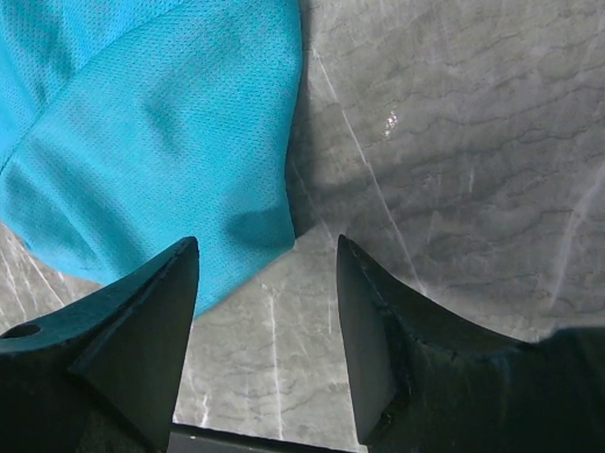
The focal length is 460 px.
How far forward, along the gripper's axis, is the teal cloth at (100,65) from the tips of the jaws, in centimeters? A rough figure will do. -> 5 cm from the fingertips.
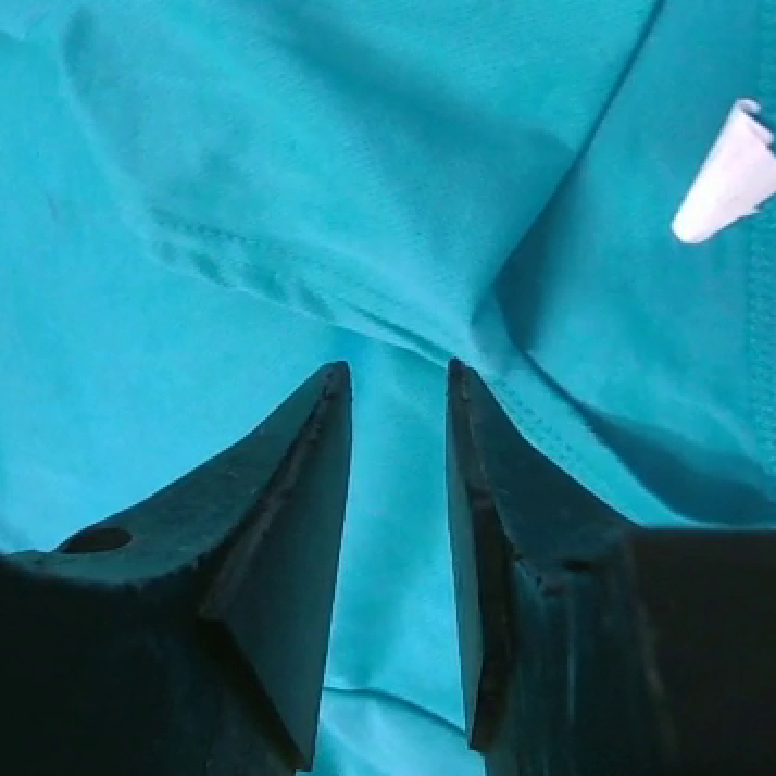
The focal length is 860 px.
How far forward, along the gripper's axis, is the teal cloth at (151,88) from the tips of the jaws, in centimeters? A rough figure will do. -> 10 cm from the fingertips.
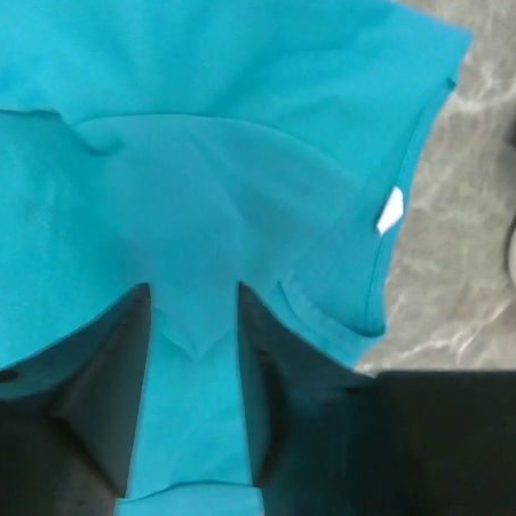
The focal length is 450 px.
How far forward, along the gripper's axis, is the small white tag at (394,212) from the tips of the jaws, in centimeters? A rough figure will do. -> 11 cm from the fingertips.
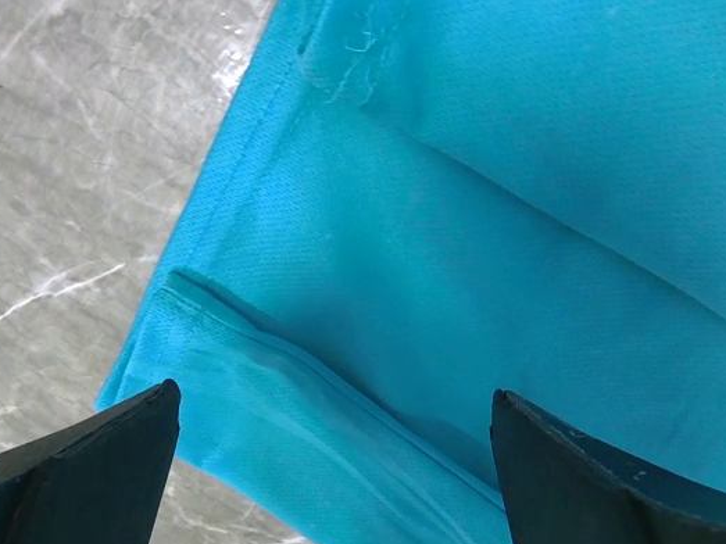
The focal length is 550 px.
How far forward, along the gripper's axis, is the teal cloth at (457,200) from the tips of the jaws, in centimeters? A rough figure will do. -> 4 cm from the fingertips.
